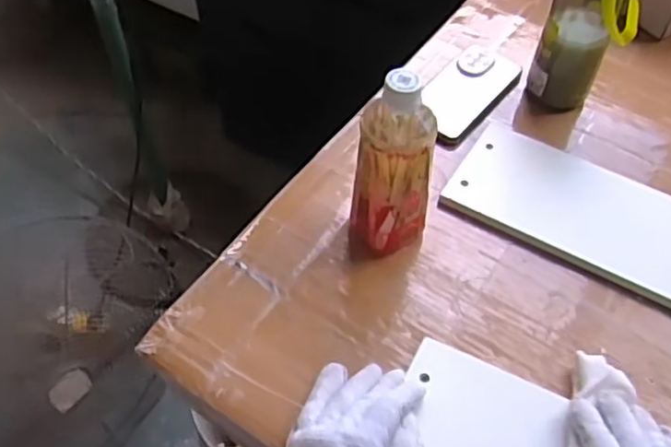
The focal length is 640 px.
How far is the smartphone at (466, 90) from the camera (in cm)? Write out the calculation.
Opposite edges: (438, 141), (517, 64)
Physical span across the view: about 13.1 cm
Span in the image = sqrt((517 - 438)^2 + (141 - 64)^2) = 110 px
Distance = focal length * physical span / span in the image = 640 * 13.1 / 110 = 76.2 cm
